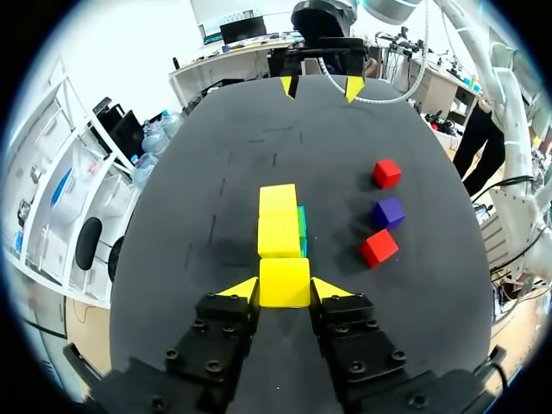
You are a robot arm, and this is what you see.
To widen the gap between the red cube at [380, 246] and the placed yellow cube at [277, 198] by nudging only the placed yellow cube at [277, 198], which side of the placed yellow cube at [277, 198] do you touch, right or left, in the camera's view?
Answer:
right
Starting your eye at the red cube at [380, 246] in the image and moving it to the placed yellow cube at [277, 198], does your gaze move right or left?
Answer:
left
